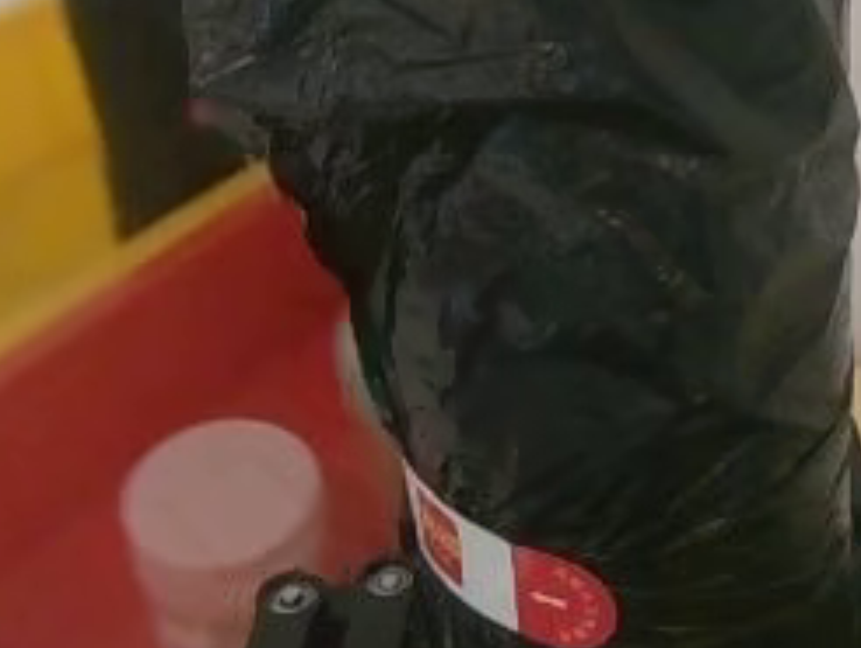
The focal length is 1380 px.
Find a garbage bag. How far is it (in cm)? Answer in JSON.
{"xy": [516, 8], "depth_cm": 9.6}
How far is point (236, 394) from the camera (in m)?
0.486
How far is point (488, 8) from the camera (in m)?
0.097
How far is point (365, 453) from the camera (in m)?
0.465
